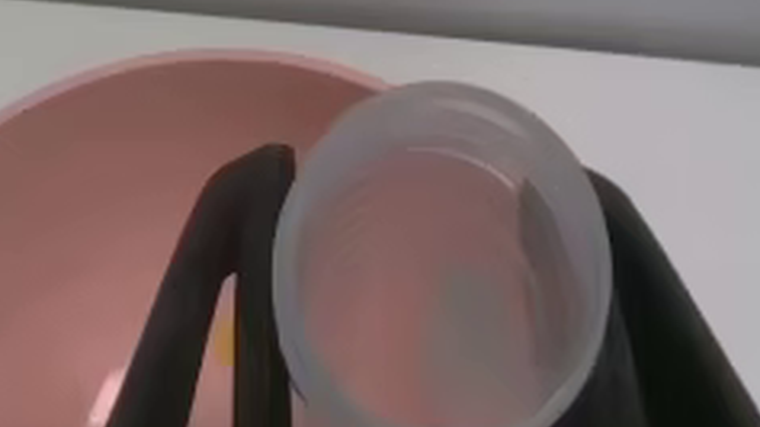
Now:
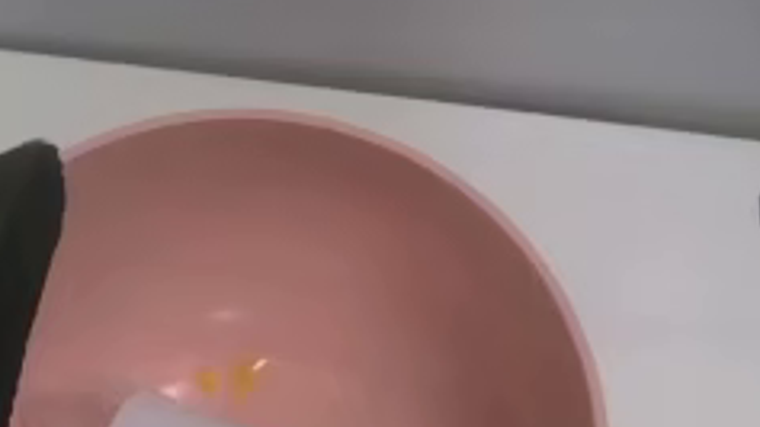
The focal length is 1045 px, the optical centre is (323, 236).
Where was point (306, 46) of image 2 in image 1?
out of view
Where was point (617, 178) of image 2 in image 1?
[636, 114]
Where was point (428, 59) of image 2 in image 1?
out of view
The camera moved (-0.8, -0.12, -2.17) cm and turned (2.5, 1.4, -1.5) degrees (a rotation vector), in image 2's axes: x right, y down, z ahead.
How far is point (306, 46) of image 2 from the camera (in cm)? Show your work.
Same point in image 1: out of view, so can't triangulate
Depth ~ 32.1 cm
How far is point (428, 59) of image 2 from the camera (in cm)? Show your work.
Same point in image 1: out of view, so can't triangulate
Depth ~ 31.9 cm
